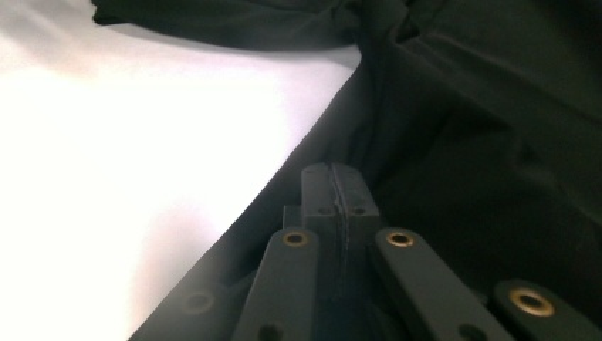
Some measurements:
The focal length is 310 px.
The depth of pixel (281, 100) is 14.1 cm.
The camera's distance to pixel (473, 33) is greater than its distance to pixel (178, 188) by 2.0 cm.
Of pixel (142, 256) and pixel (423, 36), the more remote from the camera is pixel (423, 36).
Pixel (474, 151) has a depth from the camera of 10.2 cm.
